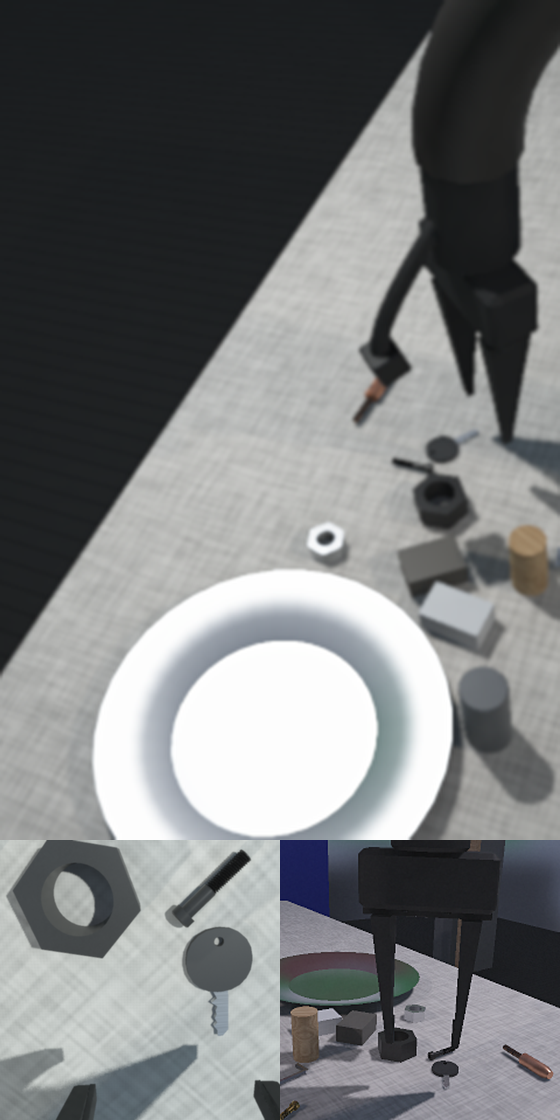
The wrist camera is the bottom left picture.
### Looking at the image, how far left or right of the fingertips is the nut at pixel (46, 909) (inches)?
1.8 inches to the left

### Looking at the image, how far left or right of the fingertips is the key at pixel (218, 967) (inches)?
0.8 inches to the right

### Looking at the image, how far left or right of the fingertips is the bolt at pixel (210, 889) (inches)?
0.6 inches to the right

